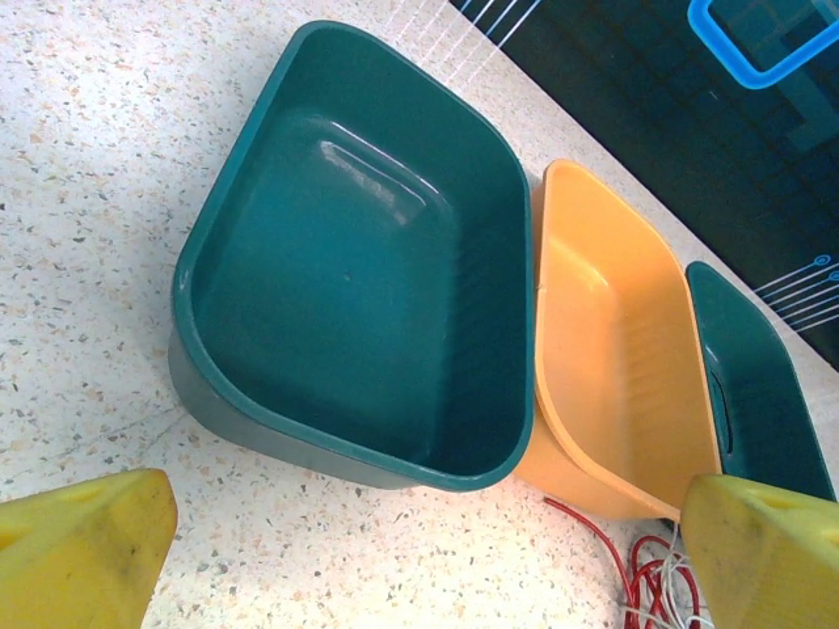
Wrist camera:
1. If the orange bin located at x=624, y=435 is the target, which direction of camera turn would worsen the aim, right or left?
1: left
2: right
1
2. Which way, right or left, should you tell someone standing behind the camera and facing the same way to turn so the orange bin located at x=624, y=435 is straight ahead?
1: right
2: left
1
